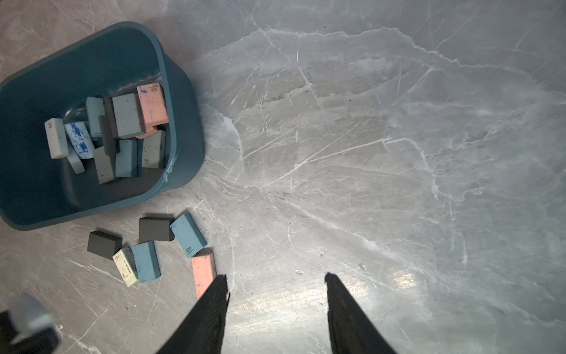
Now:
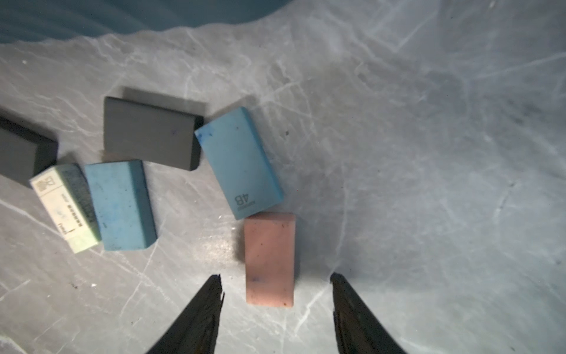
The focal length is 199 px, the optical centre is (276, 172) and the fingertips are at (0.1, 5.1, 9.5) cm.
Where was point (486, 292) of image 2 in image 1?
[298, 274]
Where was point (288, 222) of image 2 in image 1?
[207, 255]
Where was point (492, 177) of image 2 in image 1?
[281, 221]
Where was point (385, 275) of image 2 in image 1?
[255, 274]
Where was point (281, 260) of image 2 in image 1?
[207, 273]
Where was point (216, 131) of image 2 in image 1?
[177, 224]
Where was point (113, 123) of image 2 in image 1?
[142, 227]
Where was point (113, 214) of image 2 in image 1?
[142, 265]
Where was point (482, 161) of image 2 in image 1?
[276, 216]
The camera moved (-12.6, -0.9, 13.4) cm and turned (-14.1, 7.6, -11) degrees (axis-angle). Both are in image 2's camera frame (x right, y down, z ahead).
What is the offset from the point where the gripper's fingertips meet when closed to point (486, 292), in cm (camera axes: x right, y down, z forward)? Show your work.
In image 1: (298, 274)
Lens distortion: small
Without the rotation = (298, 274) rotated by (14.1, -7.6, 11) degrees = (257, 218)
Disparity in x = 257 - 486 = -229 px
Pixels from centre = 257 - 276 = -19 px
Depth = (focal length × move right - pixels from centre × move ahead) / disparity = (199 × (-12.6) - (-19) × 13.4) / (-229) = (-2507.4 - (-254.6)) / (-229) = -2252.8 / (-229) = 9.8 cm
Right of the camera ≈ 10.4 cm
Down from the camera ≈ 5.6 cm
From the fingertips = (right, down, depth) - fingertips = (10.4, 5.6, 9.8) - (0.1, 5.1, 9.5) = (10.3, 0.5, 0.3) cm
Between the fingers? no
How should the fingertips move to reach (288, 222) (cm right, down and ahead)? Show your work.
In image 1: (207, 255)
Lens distortion: small
Without the rotation = (207, 255) rotated by (14.1, -7.6, 11) degrees = (171, 189)
Disparity in x = 171 - 288 = -117 px
Pixels from centre = 171 - 276 = -105 px
Depth = (focal length × move right - pixels from centre × move ahead) / disparity = (199 × (-12.6) - (-105) × 13.4) / (-117) = (-2507.4 - (-1407)) / (-117) = -1100.4 / (-117) = 9.4 cm
Right of the camera ≈ 0.5 cm
Down from the camera ≈ 2.2 cm
From the fingertips = (right, down, depth) - fingertips = (0.5, 2.2, 9.4) - (0.1, 5.1, 9.5) = (0.4, -2.9, -0.1) cm
Between the fingers? no
